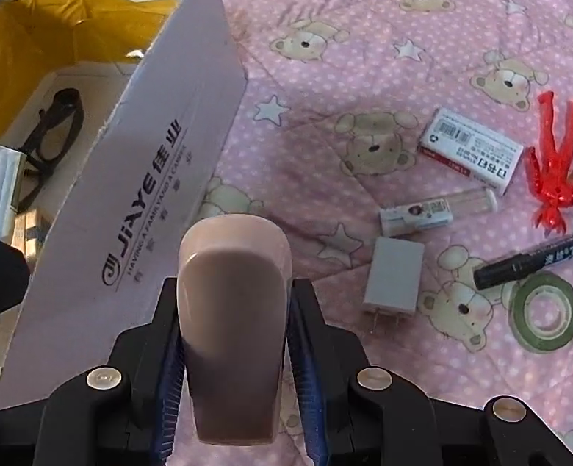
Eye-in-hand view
[request] Give an estimate of the distance between the spot at column 102, row 160 and the spot at column 62, row 109. Measure in millimeters. A rough figure will do.
[reply] roughly 195 mm
[request] How much distance separates the camera from the spot at column 417, row 234 in millimeters? A rough figure will do.
[reply] roughly 286 mm
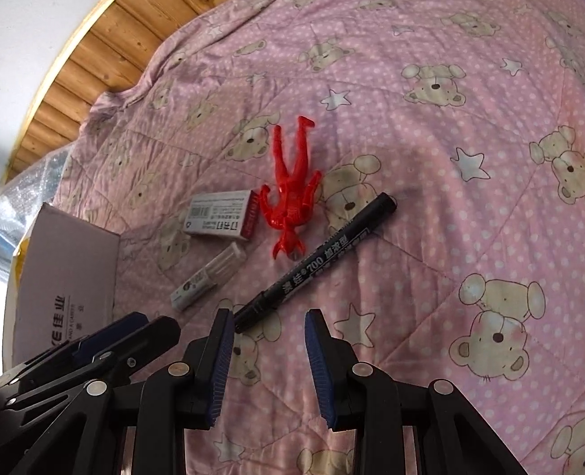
[request] Give an estimate of the distance between the spot at column 290, row 241 and the spot at column 233, row 208. Measure in millimeters. A rough figure will do.
[reply] roughly 58 mm
[request] How much distance separates the camera from the spot at column 233, row 208 in millimeters? A rough figure will do.
[reply] roughly 208 mm
